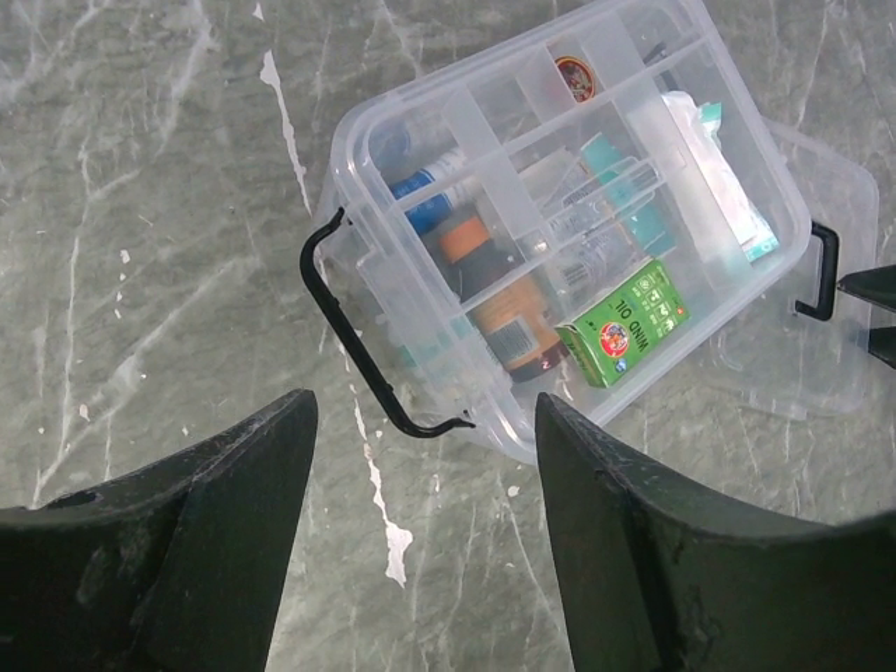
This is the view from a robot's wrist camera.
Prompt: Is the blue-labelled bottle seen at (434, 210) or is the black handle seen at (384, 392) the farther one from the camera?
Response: blue-labelled bottle

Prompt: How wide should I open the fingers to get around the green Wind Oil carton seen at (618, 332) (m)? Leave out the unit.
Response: 0.033

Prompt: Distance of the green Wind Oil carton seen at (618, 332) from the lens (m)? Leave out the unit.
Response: 0.238

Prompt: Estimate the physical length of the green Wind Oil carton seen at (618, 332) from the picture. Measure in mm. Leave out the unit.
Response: 58

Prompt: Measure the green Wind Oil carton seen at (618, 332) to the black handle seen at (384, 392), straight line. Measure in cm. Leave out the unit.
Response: 10.9

